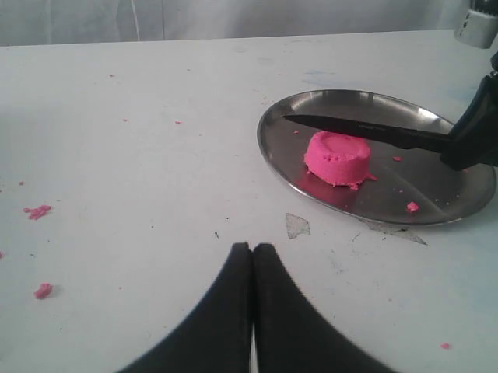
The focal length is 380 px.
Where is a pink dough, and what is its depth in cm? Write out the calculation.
Pixel: (338, 158)
Opposite edges: (304, 153), (368, 166)
Apparent span = sqrt((368 - 304)^2 + (166 - 153)^2) = 65 px
True span: about 6.6 cm
Distance from the camera = focal length * true span / apparent span = 380 * 6.6 / 65 = 38.6 cm
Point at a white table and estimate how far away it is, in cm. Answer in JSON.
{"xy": [156, 210], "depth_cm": 34.9}
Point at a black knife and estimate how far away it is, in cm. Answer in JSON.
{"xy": [350, 127], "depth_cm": 37.8}
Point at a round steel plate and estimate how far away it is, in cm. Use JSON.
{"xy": [451, 195], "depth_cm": 38.5}
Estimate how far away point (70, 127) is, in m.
0.442
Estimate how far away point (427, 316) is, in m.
0.285
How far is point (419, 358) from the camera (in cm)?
26.0
